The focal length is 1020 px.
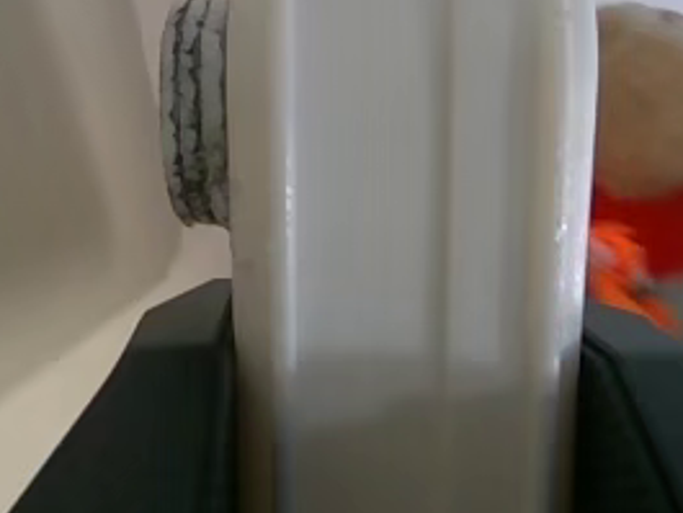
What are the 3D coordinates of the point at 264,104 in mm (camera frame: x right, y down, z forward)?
(-6, -11, 74)

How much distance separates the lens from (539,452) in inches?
2.94

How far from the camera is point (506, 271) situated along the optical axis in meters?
0.074

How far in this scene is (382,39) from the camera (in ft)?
0.242

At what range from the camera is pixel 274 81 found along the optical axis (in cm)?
7.3

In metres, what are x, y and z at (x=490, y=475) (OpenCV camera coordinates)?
(0.011, 0.016, 0.075)

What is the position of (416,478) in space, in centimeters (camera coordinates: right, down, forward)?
(0.5, 1.6, 7.5)

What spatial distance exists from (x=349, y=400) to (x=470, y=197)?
0.017 metres

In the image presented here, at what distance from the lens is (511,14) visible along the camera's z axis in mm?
73

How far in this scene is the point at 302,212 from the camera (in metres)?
0.074

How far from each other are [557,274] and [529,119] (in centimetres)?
1.1

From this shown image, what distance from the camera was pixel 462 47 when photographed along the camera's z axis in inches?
2.90

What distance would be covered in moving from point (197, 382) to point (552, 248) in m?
0.027

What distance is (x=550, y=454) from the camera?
75 millimetres

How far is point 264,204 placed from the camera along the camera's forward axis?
0.074 m
